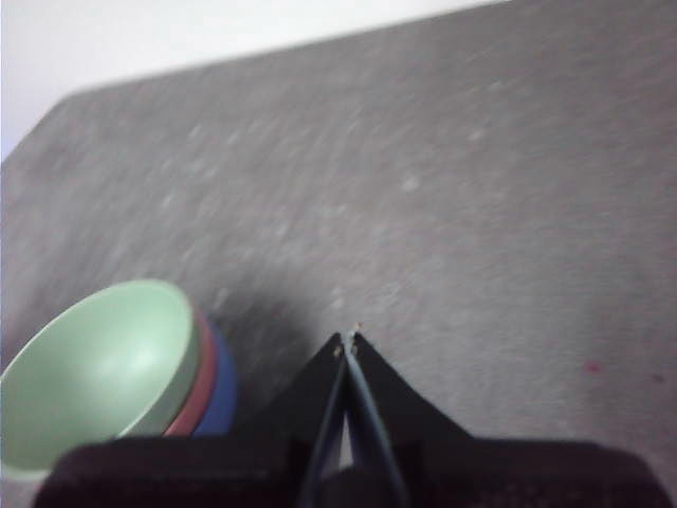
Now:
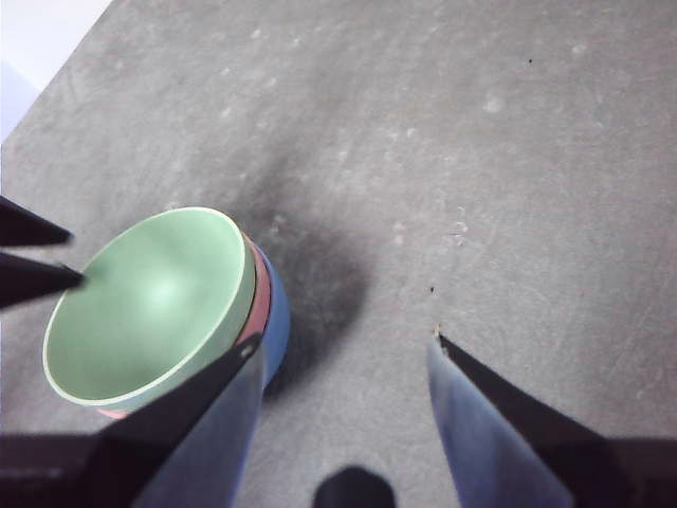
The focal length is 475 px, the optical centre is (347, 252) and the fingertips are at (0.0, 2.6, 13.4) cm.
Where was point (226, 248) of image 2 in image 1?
[170, 323]
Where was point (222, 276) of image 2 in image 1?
[165, 350]
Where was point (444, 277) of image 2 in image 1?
[382, 334]
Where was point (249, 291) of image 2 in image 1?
[193, 362]
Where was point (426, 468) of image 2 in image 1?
out of view
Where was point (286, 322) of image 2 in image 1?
[233, 389]
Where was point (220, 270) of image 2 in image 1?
[163, 344]
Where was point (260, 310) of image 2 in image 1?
[206, 378]
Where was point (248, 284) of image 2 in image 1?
[192, 355]
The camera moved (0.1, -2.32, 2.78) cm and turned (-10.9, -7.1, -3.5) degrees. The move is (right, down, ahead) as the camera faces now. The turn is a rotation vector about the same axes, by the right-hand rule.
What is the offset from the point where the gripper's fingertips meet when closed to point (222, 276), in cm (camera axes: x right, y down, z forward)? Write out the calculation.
In image 1: (165, 350)
Lens distortion: small
With the camera's turn undone = (165, 350) rotated by (10.9, 7.1, 3.5) degrees = (230, 247)
Shift in y = 247 - 276 = -29 px
Pixels from centre = 247 - 252 = -5 px
Depth = (focal length * move down - pixels from centre * move ahead) / shift = (475 * (-2.32) - (-5) * 2.78) / (-29) = (-1102 - (-13.9)) / (-29) = -1088.1 / (-29) = 37.5 cm
Right of the camera = (x - centre x) * depth / focal length = (222 - 347) * 37.5 / 475 = -9.9 cm
Down from the camera = (y - centre y) * depth / focal length = (276 - 252) * 37.5 / 475 = 1.9 cm
From the fingertips = (right, down, depth) - fingertips = (-9.9, 1.9, 37.5) - (0.0, 2.6, 13.4) = (-9.9, -0.7, 24.1) cm
Between the fingers? no
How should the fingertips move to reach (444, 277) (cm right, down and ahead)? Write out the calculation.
In image 1: (382, 334)
Lens distortion: small
With the camera's turn undone = (382, 334) rotated by (10.9, 7.1, 3.5) degrees = (439, 247)
Shift in y = 247 - 277 = -30 px
Pixels from centre = 247 - 252 = -5 px
Depth = (focal length * move down - pixels from centre * move ahead) / shift = (475 * (-2.32) - (-5) * 2.78) / (-30) = (-1102 - (-13.9)) / (-30) = -1088.1 / (-30) = 36.3 cm
Right of the camera = (x - centre x) * depth / focal length = (444 - 347) * 36.3 / 475 = 7.4 cm
Down from the camera = (y - centre y) * depth / focal length = (277 - 252) * 36.3 / 475 = 1.9 cm
From the fingertips = (right, down, depth) - fingertips = (7.4, 1.9, 36.3) - (0.0, 2.6, 13.4) = (7.4, -0.7, 22.9) cm
Between the fingers? no
